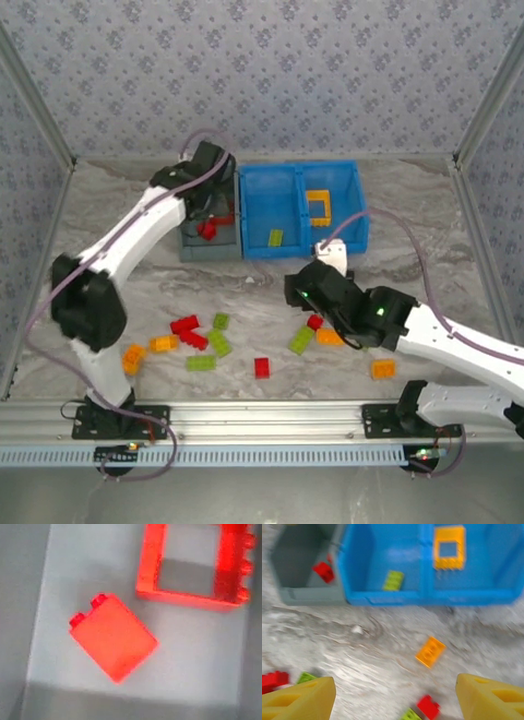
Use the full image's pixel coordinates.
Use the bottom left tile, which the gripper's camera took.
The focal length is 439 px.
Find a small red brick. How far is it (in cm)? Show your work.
Location: (113, 638)
Edge pixels: (88, 611), (139, 664)
Apparent size = √((139 − 88)² + (664 − 611)²) = 74 px
True size ≈ 3.9 cm
Depth = focal length × true size ÷ apparent size = 439 × 3.9 ÷ 74 = 23.1 cm
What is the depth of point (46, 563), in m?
0.268
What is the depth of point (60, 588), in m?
0.267
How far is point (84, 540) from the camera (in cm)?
27.2
